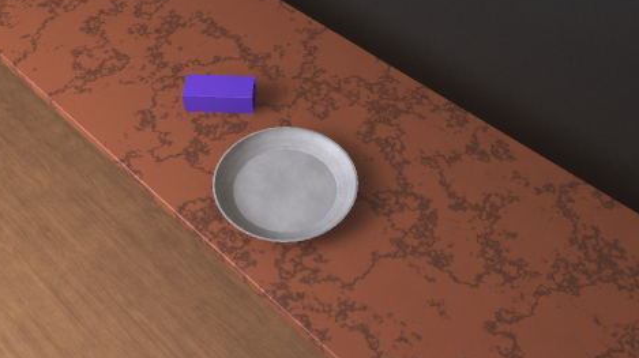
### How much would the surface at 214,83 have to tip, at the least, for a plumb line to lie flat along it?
About 90°

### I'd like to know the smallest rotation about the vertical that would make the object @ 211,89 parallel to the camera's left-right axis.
About 2°

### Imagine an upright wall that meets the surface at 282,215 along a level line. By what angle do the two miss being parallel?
About 90°

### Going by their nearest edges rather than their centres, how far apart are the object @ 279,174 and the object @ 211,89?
About 0.067m

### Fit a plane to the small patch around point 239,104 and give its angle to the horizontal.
About 88°

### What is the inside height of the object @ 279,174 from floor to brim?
About 0.022m

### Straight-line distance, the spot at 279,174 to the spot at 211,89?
About 0.210m

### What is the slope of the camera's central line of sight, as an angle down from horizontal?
About 52°

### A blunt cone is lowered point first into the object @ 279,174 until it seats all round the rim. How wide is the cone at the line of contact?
About 0.225m

